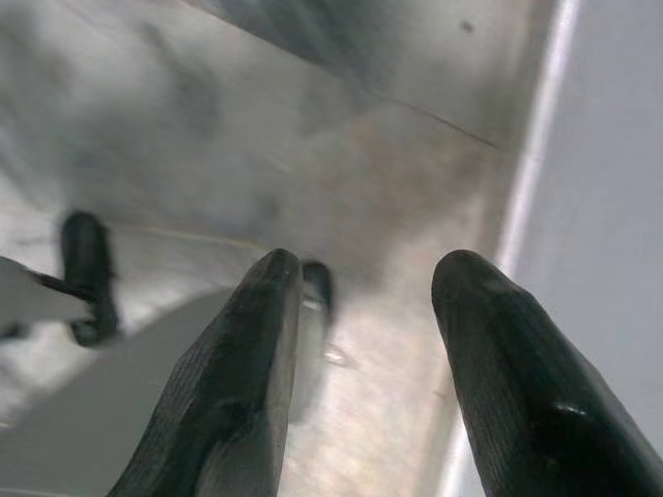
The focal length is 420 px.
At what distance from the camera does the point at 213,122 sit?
1.963 ft

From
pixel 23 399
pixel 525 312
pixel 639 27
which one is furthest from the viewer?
pixel 23 399

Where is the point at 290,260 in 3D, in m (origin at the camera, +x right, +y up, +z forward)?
(-0.009, -0.004, 0.094)

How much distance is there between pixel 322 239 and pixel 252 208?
0.110 meters

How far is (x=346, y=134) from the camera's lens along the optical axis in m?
0.599

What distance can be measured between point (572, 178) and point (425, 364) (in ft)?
1.074

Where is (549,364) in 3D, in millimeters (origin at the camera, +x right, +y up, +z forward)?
(32, -18, 61)

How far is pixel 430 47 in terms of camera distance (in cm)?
59.5

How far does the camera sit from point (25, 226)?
1.984 ft

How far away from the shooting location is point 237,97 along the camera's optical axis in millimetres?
596

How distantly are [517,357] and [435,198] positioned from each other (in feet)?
1.845

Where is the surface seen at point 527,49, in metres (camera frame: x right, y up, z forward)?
(0.267, 0.258, 0.564)

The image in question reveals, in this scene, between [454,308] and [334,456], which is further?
[334,456]

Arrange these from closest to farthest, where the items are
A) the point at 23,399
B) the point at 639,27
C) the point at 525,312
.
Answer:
the point at 525,312, the point at 639,27, the point at 23,399

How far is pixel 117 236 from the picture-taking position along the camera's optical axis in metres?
0.607

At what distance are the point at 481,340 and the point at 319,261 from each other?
1.768 ft

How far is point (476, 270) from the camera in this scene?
0.087m

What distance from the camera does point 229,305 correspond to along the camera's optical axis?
0.239 feet

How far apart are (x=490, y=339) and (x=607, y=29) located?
494mm

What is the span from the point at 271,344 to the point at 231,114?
582 mm

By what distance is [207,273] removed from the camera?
23.88 inches

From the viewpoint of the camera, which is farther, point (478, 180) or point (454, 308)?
point (478, 180)

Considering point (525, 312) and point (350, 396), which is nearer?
point (525, 312)
